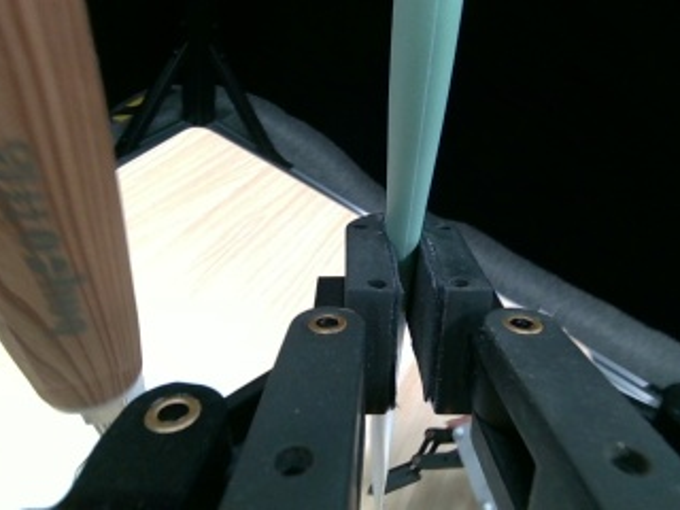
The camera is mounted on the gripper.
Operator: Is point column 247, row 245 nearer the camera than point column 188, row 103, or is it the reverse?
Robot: point column 247, row 245
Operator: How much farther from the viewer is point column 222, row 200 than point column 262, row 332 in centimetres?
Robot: 10 centimeters
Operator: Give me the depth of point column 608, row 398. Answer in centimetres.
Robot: 6 centimeters
